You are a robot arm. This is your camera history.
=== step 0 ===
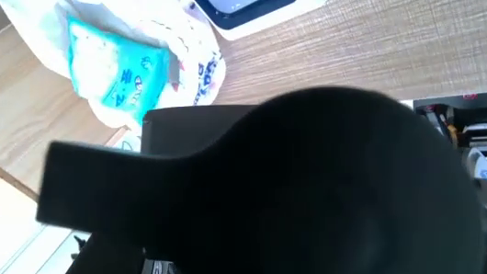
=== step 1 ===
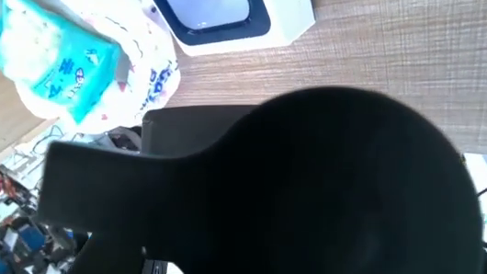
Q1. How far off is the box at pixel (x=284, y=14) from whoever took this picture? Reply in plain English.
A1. Along the camera's viewing axis, the box at pixel (x=284, y=14) is 189 millimetres out.

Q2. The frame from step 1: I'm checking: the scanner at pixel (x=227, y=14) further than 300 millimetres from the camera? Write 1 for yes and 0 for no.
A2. 0

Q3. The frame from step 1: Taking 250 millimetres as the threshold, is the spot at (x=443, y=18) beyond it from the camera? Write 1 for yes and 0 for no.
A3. 0

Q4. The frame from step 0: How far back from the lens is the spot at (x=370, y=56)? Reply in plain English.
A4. From the lens, the spot at (x=370, y=56) is about 265 millimetres away.

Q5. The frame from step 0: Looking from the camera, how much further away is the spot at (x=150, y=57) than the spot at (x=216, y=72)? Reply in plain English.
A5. Taking the spot at (x=216, y=72) as the reference, the spot at (x=150, y=57) is farther away by 58 millimetres.

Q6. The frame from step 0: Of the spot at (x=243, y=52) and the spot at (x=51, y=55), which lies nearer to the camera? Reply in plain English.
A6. Of the spot at (x=243, y=52) and the spot at (x=51, y=55), the shallower in depth is the spot at (x=243, y=52).

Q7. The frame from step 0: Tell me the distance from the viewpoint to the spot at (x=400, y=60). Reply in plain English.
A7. The spot at (x=400, y=60) is at a depth of 255 millimetres.

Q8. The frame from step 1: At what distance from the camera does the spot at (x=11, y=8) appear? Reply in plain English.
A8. Looking through the camera, the spot at (x=11, y=8) is about 359 millimetres away.

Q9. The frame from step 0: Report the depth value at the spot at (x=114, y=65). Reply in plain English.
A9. The depth of the spot at (x=114, y=65) is 435 millimetres.

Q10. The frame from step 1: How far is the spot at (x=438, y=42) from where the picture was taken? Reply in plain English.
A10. The distance from the camera to the spot at (x=438, y=42) is 198 millimetres.

